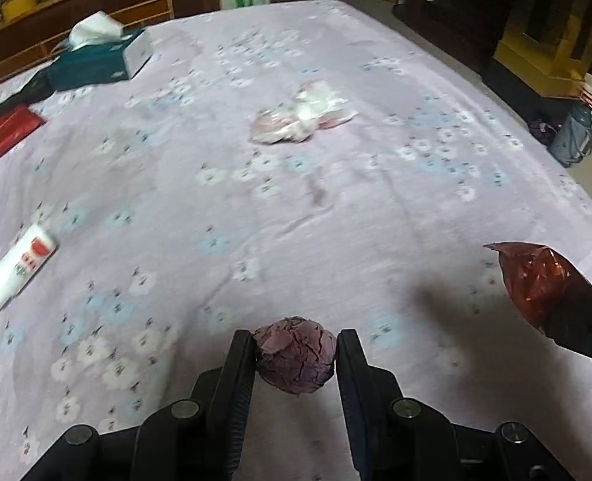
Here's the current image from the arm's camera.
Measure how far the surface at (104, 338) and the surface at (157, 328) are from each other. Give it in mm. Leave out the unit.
41

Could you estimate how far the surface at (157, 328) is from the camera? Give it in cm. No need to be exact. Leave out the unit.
22

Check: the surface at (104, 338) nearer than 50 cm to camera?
Yes

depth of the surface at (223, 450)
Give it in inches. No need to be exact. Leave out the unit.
3

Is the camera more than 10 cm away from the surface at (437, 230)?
Yes

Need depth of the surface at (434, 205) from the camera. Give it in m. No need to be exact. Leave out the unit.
0.29

